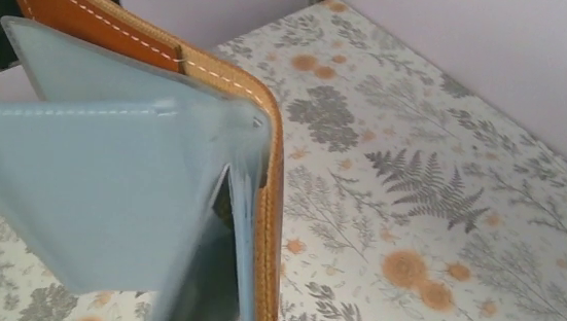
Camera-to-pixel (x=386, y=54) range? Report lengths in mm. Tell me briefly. Its depth is about 702mm.
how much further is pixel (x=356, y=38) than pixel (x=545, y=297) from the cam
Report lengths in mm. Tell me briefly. My estimate is 287mm.
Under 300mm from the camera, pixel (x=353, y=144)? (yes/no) No.
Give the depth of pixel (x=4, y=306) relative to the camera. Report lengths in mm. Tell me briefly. About 459mm from the camera.
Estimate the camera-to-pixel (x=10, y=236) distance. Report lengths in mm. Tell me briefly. It's 517mm away.
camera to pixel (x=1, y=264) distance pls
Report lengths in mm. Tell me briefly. Maybe 491mm.
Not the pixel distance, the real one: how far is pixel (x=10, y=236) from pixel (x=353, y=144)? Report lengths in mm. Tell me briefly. Best guess: 445mm.
